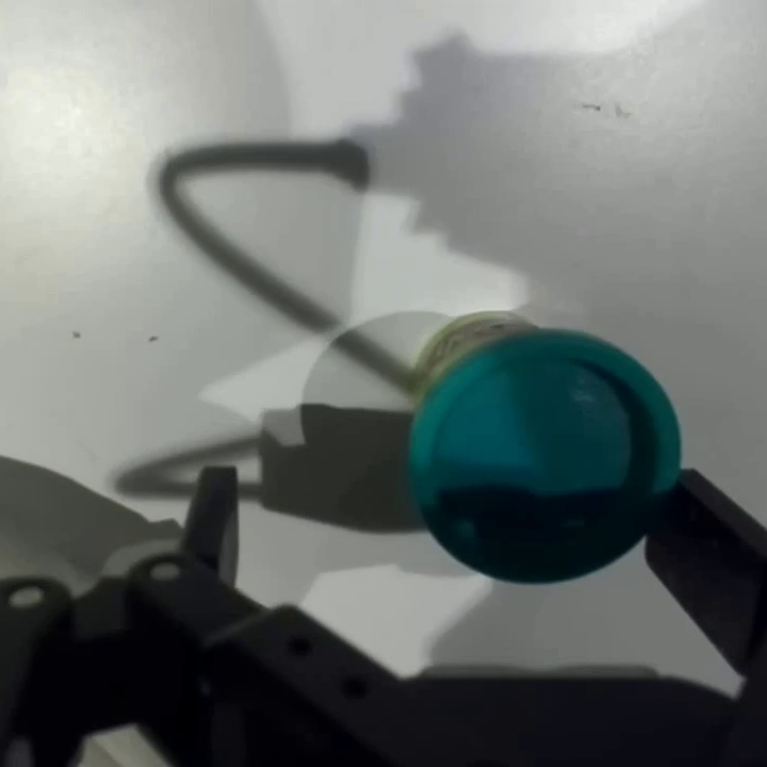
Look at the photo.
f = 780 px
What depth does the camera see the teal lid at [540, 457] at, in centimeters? Roughly 15.0 centimeters from the viewpoint.
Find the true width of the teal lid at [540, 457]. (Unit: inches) Somewhere near 2.0 inches.
